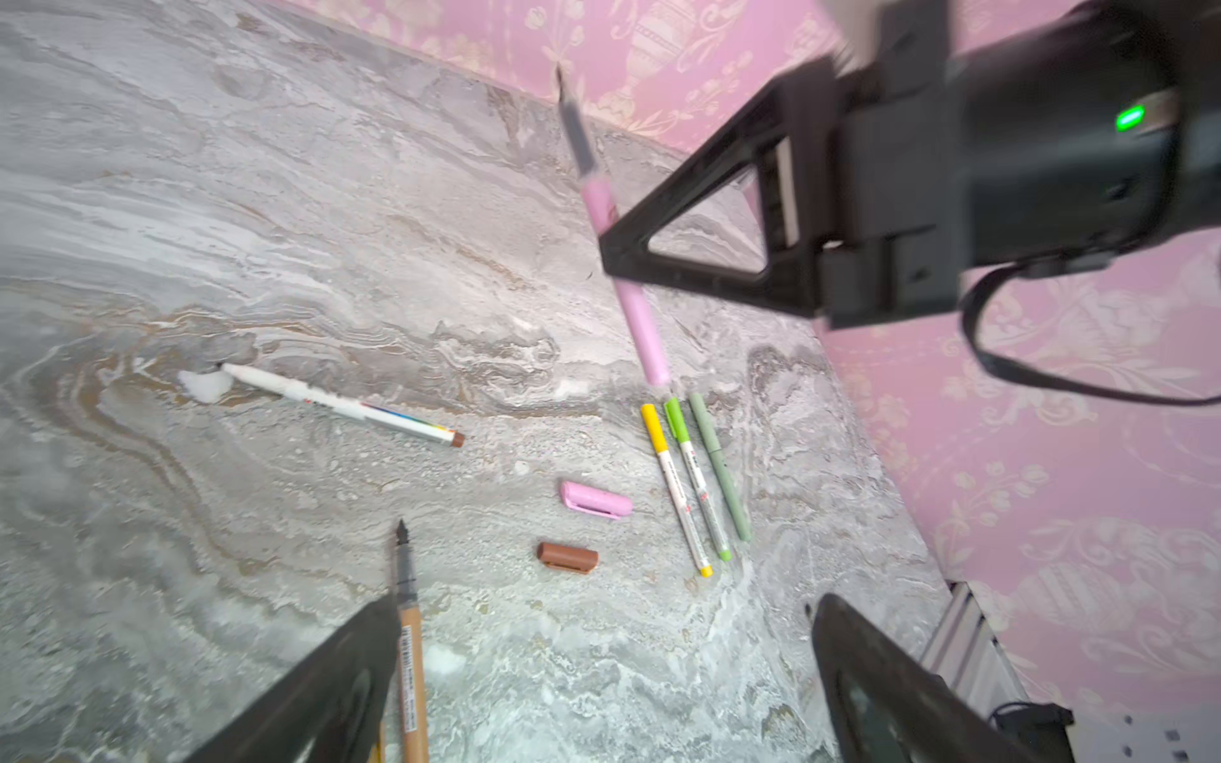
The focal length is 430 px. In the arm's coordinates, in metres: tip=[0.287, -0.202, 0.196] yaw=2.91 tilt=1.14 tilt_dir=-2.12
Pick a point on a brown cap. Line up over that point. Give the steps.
Brown cap: at (561, 557)
Where the gripper would land: (399, 651)
Gap right in the image ~ 0.087 m
Gap up in the image ~ 0.051 m
Image right, in the arm's axes = (cos(yaw), sin(yaw)) = (cos(2.91), sin(2.91)) = (-0.973, 0.230)
Image up, in the arm's axes = (-sin(yaw), cos(yaw)) = (-0.230, -0.973)
Move = gap right * image right + gap up * image up = 0.087 * (-0.973, 0.230) + 0.051 * (-0.230, -0.973) = (-0.096, -0.030) m
Goal = tip + move = (0.287, -0.202) + (-0.096, -0.030) = (0.191, -0.232) m
Distance to move = sqrt((-0.096)**2 + (-0.030)**2) = 0.101 m
Lined up before the move (within 0.02 m)? 0.101 >= 0.02, so no
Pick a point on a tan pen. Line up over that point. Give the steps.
Tan pen: at (413, 716)
Where the gripper would land: (399, 651)
Gap right in the image ~ 0.010 m
Gap up in the image ~ -0.025 m
Image right, in the arm's axes = (cos(yaw), sin(yaw)) = (cos(2.91), sin(2.91)) = (-0.973, 0.230)
Image up, in the arm's axes = (-sin(yaw), cos(yaw)) = (-0.230, -0.973)
Move = gap right * image right + gap up * image up = 0.010 * (-0.973, 0.230) + (-0.025) * (-0.230, -0.973) = (-0.004, 0.027) m
Goal = tip + move = (0.287, -0.202) + (-0.004, 0.027) = (0.283, -0.175) m
Distance to move = sqrt((-0.004)**2 + 0.027**2) = 0.027 m
Lined up before the move (within 0.02 m)? 0.027 >= 0.02, so no
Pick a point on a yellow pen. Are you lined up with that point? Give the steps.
Yellow pen: at (646, 409)
Where the gripper would land: (399, 651)
Gap right in the image ~ 0.165 m
Gap up in the image ~ 0.179 m
Image right, in the arm's axes = (cos(yaw), sin(yaw)) = (cos(2.91), sin(2.91)) = (-0.973, 0.230)
Image up, in the arm's axes = (-sin(yaw), cos(yaw)) = (-0.230, -0.973)
Move = gap right * image right + gap up * image up = 0.165 * (-0.973, 0.230) + 0.179 * (-0.230, -0.973) = (-0.202, -0.136) m
Goal = tip + move = (0.287, -0.202) + (-0.202, -0.136) = (0.085, -0.338) m
Distance to move = sqrt((-0.202)**2 + (-0.136)**2) = 0.244 m
Lined up (within 0.02 m)? 0.244 >= 0.02, so no
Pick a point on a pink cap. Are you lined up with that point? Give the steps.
Pink cap: at (587, 499)
Where the gripper would land: (399, 651)
Gap right in the image ~ 0.104 m
Gap up in the image ~ 0.090 m
Image right, in the arm's axes = (cos(yaw), sin(yaw)) = (cos(2.91), sin(2.91)) = (-0.973, 0.230)
Image up, in the arm's axes = (-sin(yaw), cos(yaw)) = (-0.230, -0.973)
Move = gap right * image right + gap up * image up = 0.104 * (-0.973, 0.230) + 0.090 * (-0.230, -0.973) = (-0.122, -0.064) m
Goal = tip + move = (0.287, -0.202) + (-0.122, -0.064) = (0.165, -0.266) m
Distance to move = sqrt((-0.122)**2 + (-0.064)**2) = 0.138 m
Lined up (within 0.02 m)? 0.138 >= 0.02, so no
